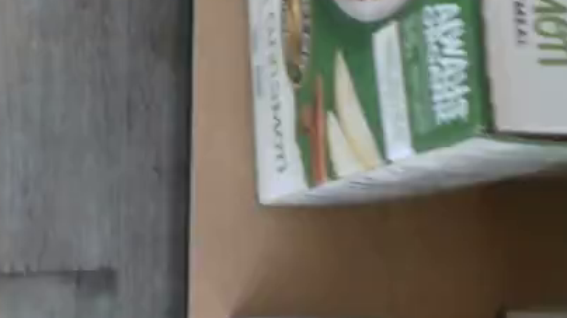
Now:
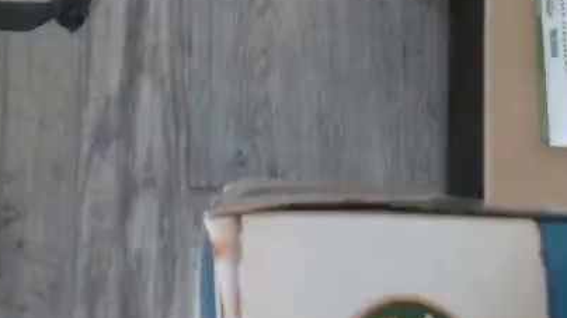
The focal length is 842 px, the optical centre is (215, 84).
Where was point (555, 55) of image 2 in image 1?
[259, 95]
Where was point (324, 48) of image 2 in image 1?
[35, 104]
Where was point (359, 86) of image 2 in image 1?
[76, 148]
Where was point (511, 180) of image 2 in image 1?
[220, 249]
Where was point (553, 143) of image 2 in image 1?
[263, 201]
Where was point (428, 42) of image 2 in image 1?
[158, 98]
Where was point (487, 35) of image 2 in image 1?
[194, 78]
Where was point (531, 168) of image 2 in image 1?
[243, 235]
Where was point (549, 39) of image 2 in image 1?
[256, 79]
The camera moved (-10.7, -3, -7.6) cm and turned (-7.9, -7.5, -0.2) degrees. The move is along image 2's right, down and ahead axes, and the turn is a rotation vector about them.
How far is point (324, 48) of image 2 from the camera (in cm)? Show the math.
In image 1: (35, 104)
Lens distortion: small
With the camera's turn undone = (35, 104) rotated by (7.9, 7.5, 0.2) degrees = (147, -12)
Disparity in x = 147 - 324 = -177 px
Pixels from centre = 147 - 215 = -68 px
Depth = (focal length * move right - pixels from centre * move ahead) / disparity = (842 * (-10.7) - (-68) * (-7.6)) / (-177) = (-9009.4 - 516.8) / (-177) = -9526.2 / (-177) = 53.8 cm
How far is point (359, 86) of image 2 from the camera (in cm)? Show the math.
In image 1: (76, 148)
Lens distortion: small
With the camera's turn undone = (76, 148) rotated by (7.9, 7.5, 0.2) degrees = (188, 31)
Disparity in x = 188 - 359 = -171 px
Pixels from centre = 188 - 215 = -27 px
Depth = (focal length * move right - pixels from centre * move ahead) / disparity = (842 * (-10.7) - (-27) * (-7.6)) / (-171) = (-9009.4 - 205.2) / (-171) = -9214.6 / (-171) = 53.9 cm
